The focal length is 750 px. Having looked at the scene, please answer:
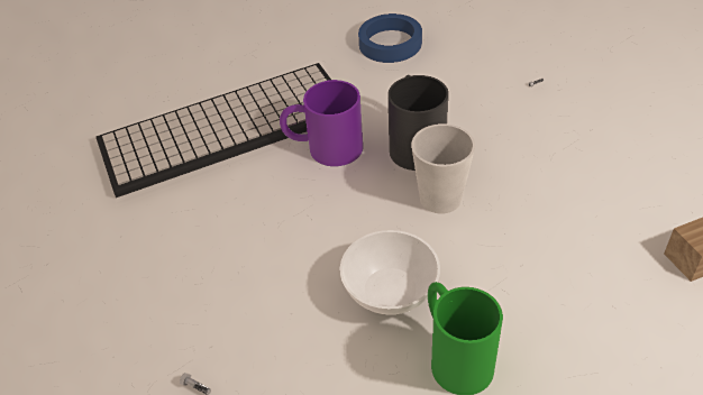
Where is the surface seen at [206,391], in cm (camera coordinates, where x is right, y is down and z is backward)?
(-15.4, 20.6, -78.1)

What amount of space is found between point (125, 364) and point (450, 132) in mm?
472

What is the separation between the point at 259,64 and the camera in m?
1.19

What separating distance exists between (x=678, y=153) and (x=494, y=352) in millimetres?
440

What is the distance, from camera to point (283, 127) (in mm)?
1012

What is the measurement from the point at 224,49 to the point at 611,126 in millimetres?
612

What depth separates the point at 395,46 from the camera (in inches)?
45.71

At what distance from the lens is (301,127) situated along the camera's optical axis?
3.481ft

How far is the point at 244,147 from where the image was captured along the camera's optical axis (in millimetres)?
1039

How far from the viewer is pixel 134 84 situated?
3.860 ft

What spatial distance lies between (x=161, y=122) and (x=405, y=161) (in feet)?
1.20

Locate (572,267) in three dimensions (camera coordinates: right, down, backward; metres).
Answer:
(0.255, 0.081, -0.880)

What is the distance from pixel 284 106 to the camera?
1.09 metres

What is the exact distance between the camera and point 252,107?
109.2 cm

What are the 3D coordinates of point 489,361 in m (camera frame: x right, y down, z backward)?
(0.134, 0.161, -0.739)

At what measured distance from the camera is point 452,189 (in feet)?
2.99
